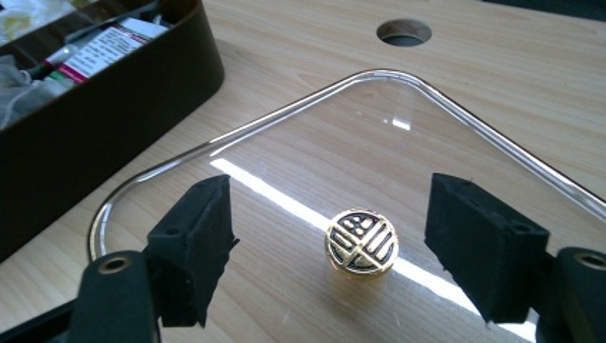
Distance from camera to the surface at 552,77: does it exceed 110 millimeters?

yes

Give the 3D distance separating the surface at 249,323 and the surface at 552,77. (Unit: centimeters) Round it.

Around 27 centimeters, point to point.

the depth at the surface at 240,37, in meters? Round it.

Its depth is about 0.31 meters.

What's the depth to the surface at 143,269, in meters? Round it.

0.06 meters, roughly.

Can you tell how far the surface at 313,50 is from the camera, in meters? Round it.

The depth is 0.29 meters.

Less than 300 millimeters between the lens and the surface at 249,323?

yes

